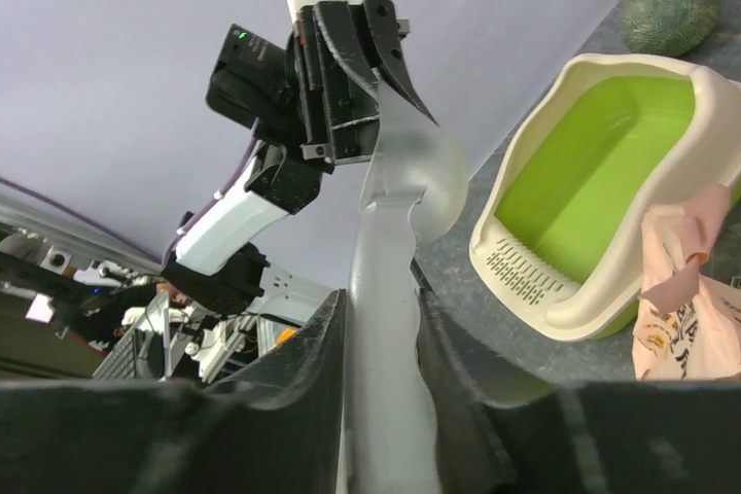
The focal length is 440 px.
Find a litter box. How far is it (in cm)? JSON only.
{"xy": [643, 129], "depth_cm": 64.4}
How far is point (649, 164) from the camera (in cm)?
61.3
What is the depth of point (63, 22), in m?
0.65
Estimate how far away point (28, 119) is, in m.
0.71
